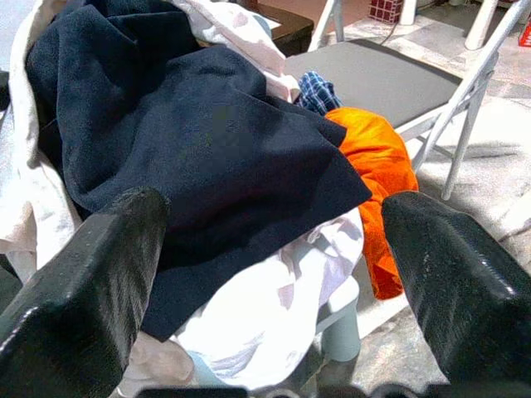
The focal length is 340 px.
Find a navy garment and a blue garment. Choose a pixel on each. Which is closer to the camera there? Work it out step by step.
Navy garment: at (150, 109), depth ≈ 24.2 cm
Blue garment: at (318, 99), depth ≈ 40.4 cm
Depths: 24.2 < 40.4
Closer to the camera: navy garment
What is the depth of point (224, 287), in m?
0.224
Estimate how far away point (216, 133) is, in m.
0.218
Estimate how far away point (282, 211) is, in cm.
23.1
